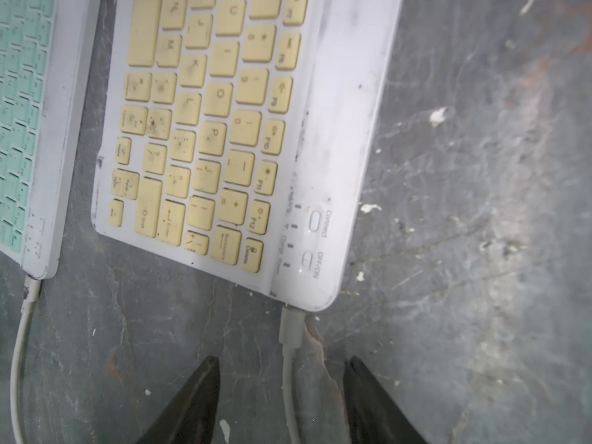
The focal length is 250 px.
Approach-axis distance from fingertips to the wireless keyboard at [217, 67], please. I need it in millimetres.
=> About 72 mm.
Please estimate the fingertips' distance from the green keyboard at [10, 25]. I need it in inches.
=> Estimated at 10.6 in.
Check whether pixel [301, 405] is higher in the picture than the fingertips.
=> No.
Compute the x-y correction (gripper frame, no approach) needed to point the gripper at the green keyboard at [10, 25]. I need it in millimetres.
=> It's 186 mm left and 126 mm up.
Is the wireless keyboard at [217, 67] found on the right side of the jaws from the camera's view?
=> no
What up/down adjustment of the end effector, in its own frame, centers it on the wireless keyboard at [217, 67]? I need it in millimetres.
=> Shift 97 mm up.
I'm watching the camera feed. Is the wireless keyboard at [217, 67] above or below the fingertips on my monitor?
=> In the 2D image, the wireless keyboard at [217, 67] is above the fingertips.
